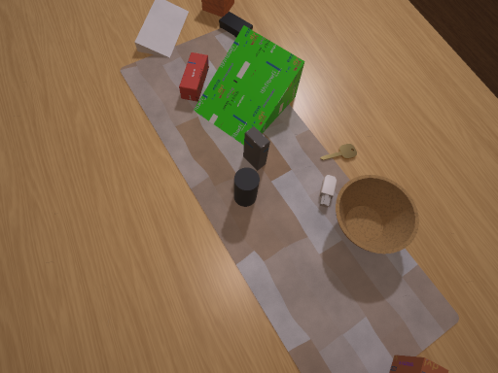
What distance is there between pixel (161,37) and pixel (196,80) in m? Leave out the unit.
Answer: 0.129
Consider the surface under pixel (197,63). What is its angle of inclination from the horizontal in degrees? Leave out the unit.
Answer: 0
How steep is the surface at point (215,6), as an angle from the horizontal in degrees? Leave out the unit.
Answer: 90
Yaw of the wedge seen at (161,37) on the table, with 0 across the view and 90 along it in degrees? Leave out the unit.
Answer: 78
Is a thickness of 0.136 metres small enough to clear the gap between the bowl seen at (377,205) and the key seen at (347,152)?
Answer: nope
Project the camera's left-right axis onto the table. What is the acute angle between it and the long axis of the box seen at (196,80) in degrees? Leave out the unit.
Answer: 79
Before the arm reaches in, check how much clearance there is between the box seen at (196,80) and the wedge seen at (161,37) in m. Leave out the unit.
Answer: 0.042
